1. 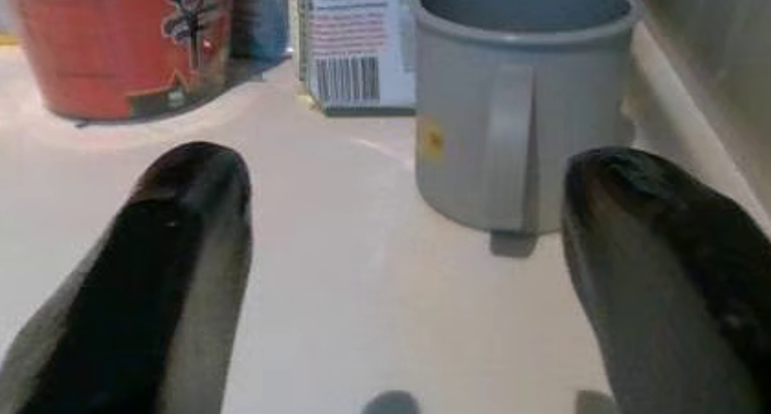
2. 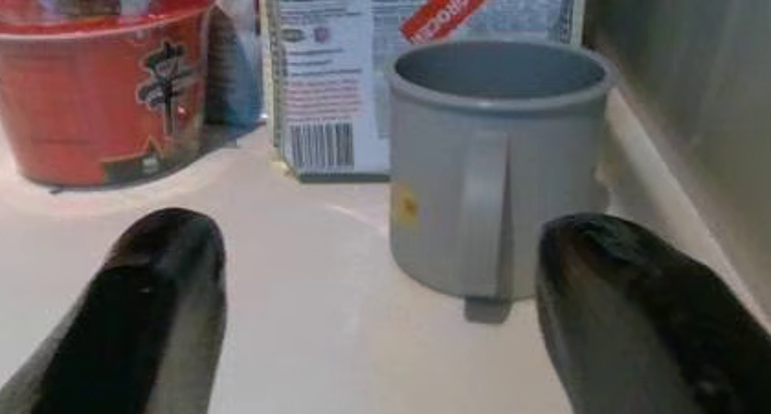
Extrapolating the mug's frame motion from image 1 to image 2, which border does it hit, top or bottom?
Bottom

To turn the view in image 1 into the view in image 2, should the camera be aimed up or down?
Up

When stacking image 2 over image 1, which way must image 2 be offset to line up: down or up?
Up

